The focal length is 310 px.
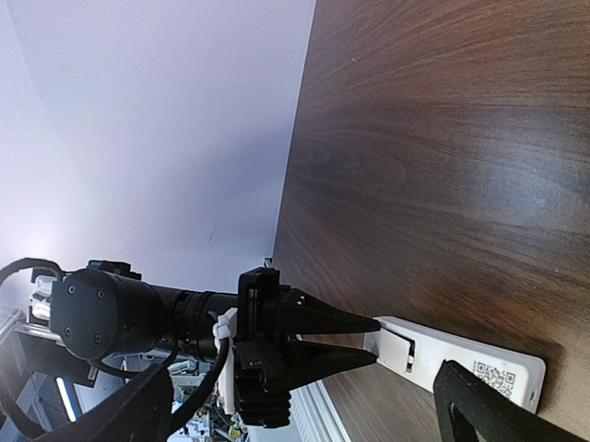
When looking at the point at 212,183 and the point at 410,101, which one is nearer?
the point at 410,101

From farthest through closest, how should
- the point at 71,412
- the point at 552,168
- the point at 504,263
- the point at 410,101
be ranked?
the point at 71,412, the point at 410,101, the point at 504,263, the point at 552,168

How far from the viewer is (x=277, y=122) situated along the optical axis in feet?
2.245

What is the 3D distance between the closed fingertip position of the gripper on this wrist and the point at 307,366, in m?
0.118

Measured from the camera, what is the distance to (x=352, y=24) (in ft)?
1.271

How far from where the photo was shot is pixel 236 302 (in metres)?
0.224

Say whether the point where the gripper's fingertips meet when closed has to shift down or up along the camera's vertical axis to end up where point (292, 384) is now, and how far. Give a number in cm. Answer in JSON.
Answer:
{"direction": "down", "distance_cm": 5.9}

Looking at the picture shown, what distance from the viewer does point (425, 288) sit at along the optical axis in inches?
8.42

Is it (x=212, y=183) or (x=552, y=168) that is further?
(x=212, y=183)

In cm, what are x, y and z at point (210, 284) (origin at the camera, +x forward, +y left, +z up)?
(75.4, 22.3, -16.5)

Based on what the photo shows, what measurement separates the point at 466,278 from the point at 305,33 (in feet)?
2.243

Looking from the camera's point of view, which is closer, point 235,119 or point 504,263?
point 504,263

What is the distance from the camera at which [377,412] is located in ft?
0.788

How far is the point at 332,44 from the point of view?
0.465 m

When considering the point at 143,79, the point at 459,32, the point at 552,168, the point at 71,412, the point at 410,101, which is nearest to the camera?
the point at 552,168

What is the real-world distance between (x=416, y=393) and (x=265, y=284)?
0.142m

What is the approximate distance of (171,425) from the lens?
9.0 cm

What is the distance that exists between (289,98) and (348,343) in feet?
1.802

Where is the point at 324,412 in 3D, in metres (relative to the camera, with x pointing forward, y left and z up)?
(0.345, -0.031, -0.246)

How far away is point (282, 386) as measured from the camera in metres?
0.124

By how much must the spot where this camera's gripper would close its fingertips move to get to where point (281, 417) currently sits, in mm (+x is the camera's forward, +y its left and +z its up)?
(31, 10, -36)

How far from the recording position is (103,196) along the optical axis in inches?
24.99

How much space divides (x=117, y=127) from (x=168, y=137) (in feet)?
0.414

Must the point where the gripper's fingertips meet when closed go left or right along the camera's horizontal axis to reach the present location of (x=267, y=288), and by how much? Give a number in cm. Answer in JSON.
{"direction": "left", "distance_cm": 2.4}

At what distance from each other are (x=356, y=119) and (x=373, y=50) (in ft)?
0.288

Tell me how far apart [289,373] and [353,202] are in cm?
20.7

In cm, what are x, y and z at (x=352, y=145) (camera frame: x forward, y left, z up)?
(36.0, -6.3, 8.8)
